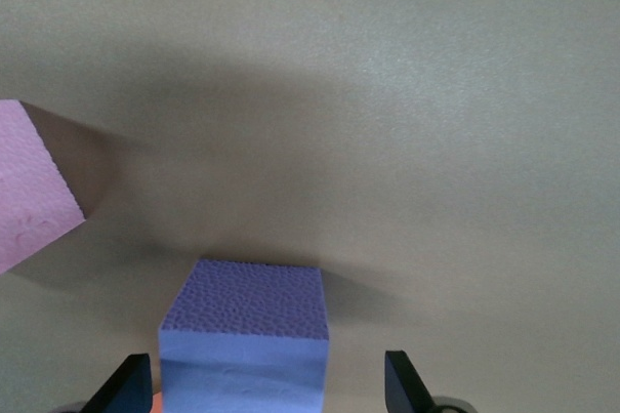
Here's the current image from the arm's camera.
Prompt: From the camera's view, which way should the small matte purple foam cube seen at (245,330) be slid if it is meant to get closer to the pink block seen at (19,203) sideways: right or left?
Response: left

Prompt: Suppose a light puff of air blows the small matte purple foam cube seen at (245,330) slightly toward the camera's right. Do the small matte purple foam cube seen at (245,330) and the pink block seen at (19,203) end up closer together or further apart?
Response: further apart

